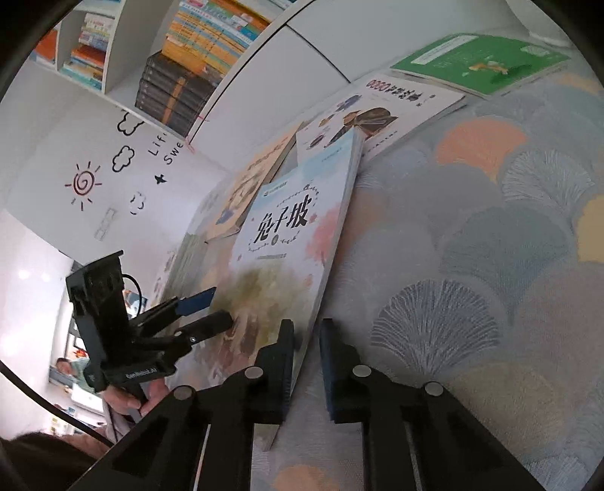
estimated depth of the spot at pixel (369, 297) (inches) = 4
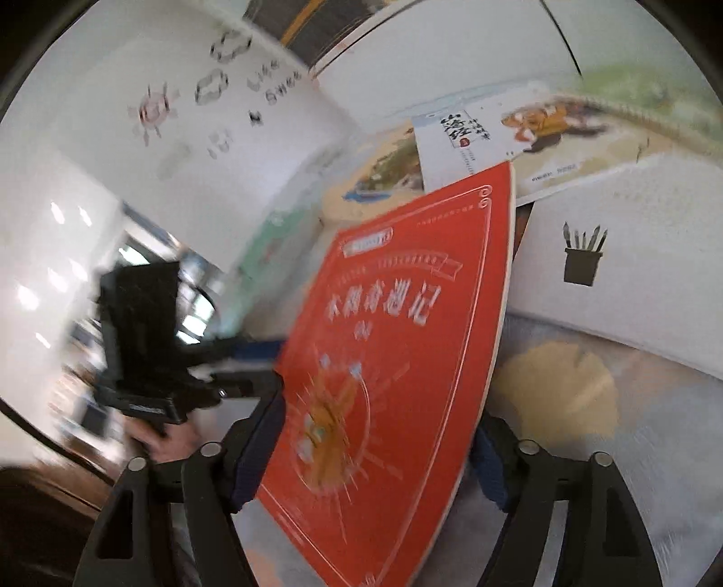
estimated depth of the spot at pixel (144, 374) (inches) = 6
